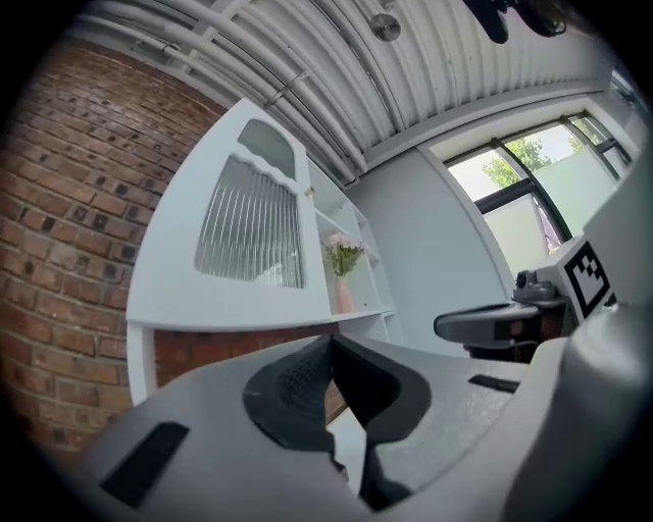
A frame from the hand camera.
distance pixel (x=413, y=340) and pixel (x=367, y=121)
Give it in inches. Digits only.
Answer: 79.3
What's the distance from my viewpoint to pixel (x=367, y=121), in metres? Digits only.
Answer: 1.237
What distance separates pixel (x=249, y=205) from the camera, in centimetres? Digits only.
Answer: 24.1
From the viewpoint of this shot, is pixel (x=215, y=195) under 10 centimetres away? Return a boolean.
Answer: false
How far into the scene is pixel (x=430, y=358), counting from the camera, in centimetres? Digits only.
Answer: 5.3
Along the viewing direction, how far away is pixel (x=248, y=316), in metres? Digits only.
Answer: 0.170
